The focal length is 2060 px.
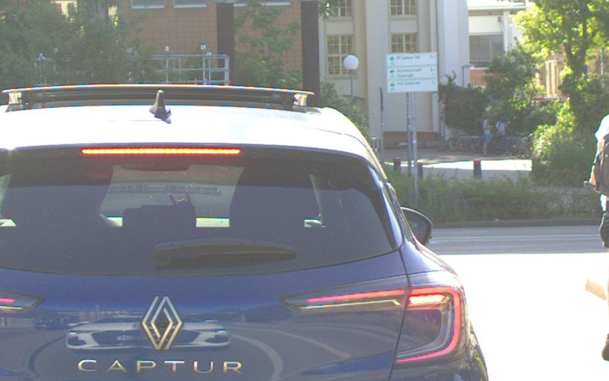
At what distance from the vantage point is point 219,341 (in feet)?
16.0

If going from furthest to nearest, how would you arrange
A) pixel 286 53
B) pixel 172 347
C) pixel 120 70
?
1. pixel 286 53
2. pixel 120 70
3. pixel 172 347

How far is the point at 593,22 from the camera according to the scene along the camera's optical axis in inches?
3024

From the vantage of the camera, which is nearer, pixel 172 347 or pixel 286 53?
pixel 172 347

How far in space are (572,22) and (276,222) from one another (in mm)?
75485

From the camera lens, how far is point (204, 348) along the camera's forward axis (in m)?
4.83

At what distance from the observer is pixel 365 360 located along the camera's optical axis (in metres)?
4.96

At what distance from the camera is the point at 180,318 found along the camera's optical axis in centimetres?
500

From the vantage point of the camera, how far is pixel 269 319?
4.92 meters

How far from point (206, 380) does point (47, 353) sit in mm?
381

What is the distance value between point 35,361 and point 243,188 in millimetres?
655

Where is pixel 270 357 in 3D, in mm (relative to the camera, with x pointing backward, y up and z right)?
(-4894, -395, -82)

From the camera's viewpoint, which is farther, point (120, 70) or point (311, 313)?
point (120, 70)

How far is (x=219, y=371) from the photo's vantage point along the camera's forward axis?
4.85 meters

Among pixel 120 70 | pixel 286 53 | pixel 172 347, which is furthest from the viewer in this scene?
pixel 286 53

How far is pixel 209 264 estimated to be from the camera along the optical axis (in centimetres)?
492

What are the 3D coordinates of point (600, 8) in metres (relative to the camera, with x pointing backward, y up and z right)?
(-76.60, 6.70, 10.99)

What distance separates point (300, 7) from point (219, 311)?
62430 mm

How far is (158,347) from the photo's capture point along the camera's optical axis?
4829mm

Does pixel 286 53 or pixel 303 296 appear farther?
pixel 286 53

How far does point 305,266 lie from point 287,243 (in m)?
0.07

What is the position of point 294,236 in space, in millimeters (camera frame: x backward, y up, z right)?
(-5141, -115, -23)

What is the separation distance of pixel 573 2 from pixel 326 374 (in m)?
72.6
